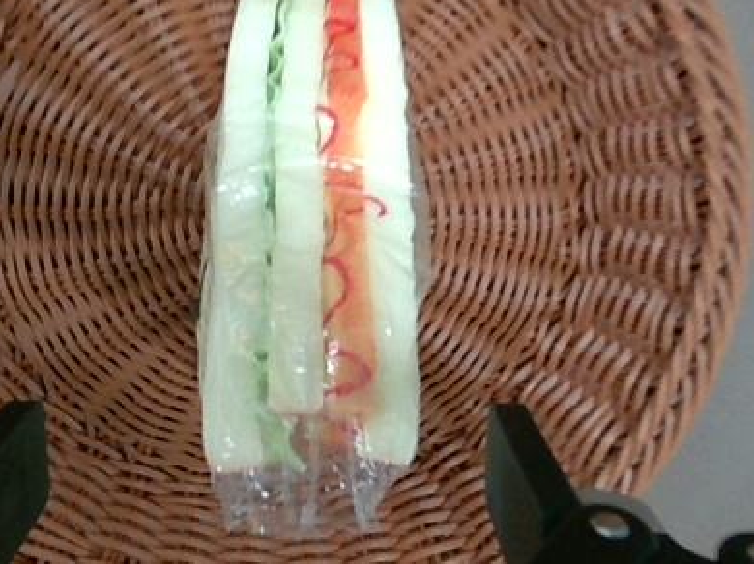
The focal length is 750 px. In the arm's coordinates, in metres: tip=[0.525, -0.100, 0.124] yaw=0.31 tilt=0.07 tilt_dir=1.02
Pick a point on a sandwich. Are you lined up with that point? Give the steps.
Sandwich: pixel (310, 265)
Where the gripper would land: (272, 416)
Offset right in the image ≈ 0.009 m
Offset up in the image ≈ 0.030 m
Image right, in the arm's axes = (cos(yaw), sin(yaw)) = (cos(0.31), sin(0.31)) = (0.952, 0.305)
Image up, in the arm's axes = (-sin(yaw), cos(yaw)) = (-0.305, 0.952)
Move = offset right × image right + offset up × image up = 0.009 × (0.952, 0.305) + 0.030 × (-0.305, 0.952) = (-0.001, 0.031) m
Target = tip + move = (0.525, -0.100) + (-0.001, 0.031) = (0.524, -0.069) m
Length of the move = √((-0.001)² + 0.031²) = 0.031 m
Lined up (within 0.02 m)? 0.031 ≥ 0.02, so no
